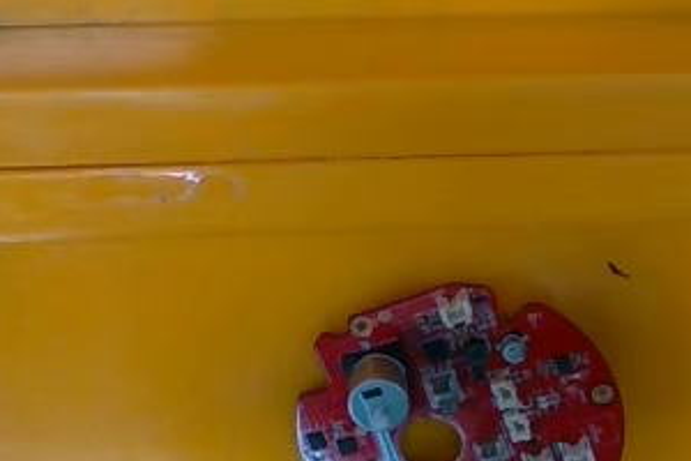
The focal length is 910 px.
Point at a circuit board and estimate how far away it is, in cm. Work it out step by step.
Location: (530, 413)
Opposite edges: (300, 444), (621, 407)
Size in the image = √((621 - 300)² + (444 - 407)²) = 323 px
True size ≈ 9.1 cm
Depth = focal length × true size / size in the image = 910 × 9.1 / 323 = 25.6 cm
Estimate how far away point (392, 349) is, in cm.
25.2
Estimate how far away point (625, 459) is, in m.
0.271
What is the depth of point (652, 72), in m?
0.176
